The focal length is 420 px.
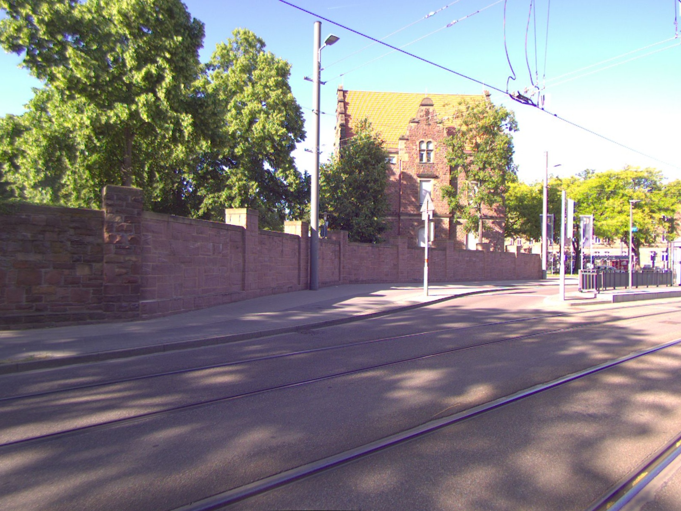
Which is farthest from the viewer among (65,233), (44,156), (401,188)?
(401,188)

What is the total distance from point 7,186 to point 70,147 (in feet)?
183

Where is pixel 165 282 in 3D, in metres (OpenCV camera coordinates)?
(-4.13, 0.61, 9.68)

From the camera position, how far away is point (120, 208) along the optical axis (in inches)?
340

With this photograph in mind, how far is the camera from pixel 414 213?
43948 mm

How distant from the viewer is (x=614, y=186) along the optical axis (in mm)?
50997

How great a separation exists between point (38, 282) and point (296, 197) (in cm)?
2731

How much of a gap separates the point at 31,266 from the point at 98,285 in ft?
4.01

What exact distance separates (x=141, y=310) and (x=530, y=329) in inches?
340

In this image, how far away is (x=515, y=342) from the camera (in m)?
7.99

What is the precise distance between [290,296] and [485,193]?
3034 cm

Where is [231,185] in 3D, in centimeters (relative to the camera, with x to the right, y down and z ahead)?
(-839, -513, 3170)

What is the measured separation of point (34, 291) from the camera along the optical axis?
7.82 meters

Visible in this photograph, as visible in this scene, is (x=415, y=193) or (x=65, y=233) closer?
(x=65, y=233)

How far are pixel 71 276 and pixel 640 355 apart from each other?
1046 centimetres

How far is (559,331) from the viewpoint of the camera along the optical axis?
936cm

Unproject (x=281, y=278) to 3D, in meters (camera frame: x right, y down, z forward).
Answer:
(-2.20, 0.82, 15.32)

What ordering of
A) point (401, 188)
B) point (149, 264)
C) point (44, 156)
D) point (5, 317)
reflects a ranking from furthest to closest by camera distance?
point (401, 188) → point (44, 156) → point (149, 264) → point (5, 317)

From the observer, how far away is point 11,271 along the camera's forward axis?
7.60 meters

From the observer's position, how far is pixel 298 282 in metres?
16.6

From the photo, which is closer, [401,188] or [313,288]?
[313,288]

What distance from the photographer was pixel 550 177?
6261cm

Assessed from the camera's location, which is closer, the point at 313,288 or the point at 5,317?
the point at 5,317
